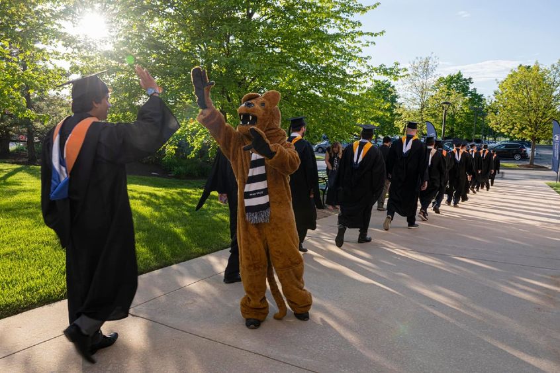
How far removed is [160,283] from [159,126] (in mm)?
2324

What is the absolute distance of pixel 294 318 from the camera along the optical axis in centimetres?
385

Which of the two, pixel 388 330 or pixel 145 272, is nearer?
pixel 388 330

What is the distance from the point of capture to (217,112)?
3432mm

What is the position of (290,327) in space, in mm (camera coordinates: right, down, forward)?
(95, 1225, 3660)

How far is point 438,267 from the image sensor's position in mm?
5496

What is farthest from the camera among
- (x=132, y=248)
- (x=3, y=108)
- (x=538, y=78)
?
(x=538, y=78)

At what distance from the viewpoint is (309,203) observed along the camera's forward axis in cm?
566

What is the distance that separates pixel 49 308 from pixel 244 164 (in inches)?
89.4

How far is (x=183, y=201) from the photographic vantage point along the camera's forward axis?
1078 centimetres

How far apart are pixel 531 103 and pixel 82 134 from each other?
3654cm

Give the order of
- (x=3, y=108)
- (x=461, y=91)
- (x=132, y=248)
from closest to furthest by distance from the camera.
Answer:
(x=132, y=248), (x=3, y=108), (x=461, y=91)

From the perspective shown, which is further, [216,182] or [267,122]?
[216,182]

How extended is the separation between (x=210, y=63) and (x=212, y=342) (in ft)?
30.2

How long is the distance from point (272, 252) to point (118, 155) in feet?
4.88

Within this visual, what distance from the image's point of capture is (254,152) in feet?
11.6

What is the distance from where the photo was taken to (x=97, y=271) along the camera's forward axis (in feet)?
9.48

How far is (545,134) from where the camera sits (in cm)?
3216

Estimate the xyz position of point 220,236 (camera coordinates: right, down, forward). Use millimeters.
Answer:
(-980, 812, 6891)

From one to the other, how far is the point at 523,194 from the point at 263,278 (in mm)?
14286

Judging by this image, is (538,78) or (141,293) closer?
(141,293)

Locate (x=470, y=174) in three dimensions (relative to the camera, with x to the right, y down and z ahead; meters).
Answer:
(6.04, -0.38, 13.33)

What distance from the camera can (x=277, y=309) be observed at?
4.10 m
